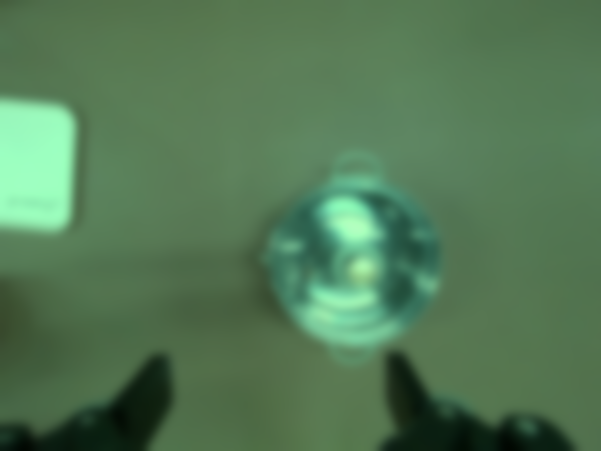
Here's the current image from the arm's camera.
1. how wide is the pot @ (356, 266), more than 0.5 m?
No.
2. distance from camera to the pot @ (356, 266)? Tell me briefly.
0.464 m, roughly.
